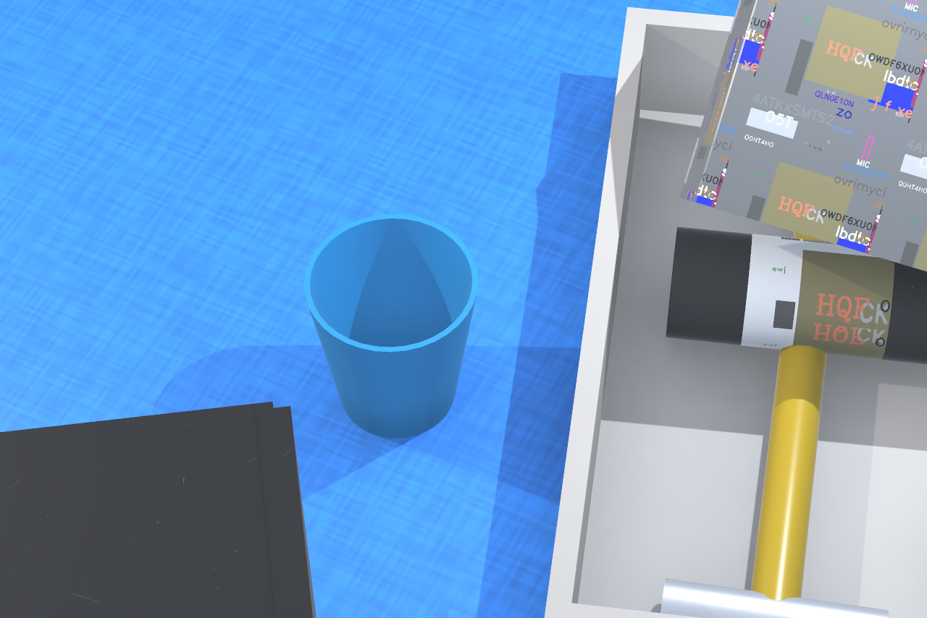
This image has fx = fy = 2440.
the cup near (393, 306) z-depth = 130 cm.
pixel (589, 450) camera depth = 120 cm.
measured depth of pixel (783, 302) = 128 cm.
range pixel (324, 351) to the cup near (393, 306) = 7 cm.
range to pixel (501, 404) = 130 cm.
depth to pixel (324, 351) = 125 cm.
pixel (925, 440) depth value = 128 cm.
